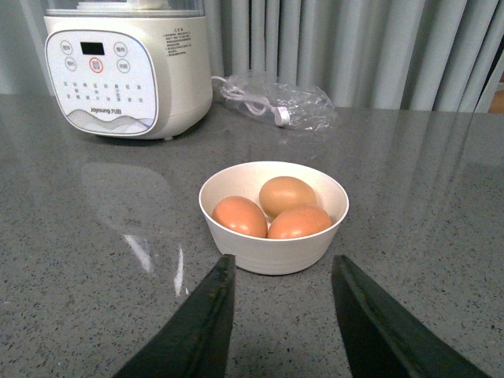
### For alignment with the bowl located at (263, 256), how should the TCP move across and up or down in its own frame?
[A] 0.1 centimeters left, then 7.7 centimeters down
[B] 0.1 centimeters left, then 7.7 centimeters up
A

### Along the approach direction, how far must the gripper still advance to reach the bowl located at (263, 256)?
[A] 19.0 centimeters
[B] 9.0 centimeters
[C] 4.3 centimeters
B

